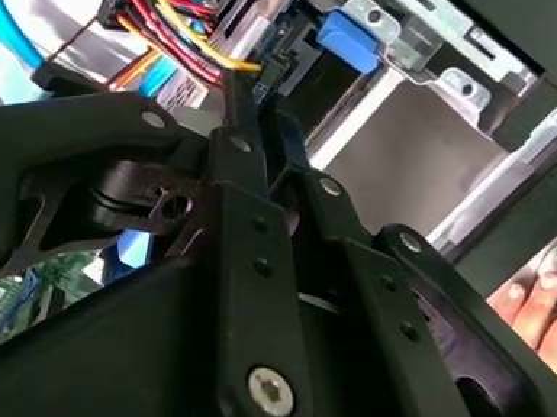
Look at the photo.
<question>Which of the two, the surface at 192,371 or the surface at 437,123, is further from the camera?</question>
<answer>surface at 437,123</answer>
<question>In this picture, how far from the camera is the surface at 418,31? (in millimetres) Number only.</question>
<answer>159</answer>
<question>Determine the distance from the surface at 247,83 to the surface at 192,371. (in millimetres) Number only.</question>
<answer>100</answer>
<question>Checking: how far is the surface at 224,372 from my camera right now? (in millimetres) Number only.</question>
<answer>65</answer>
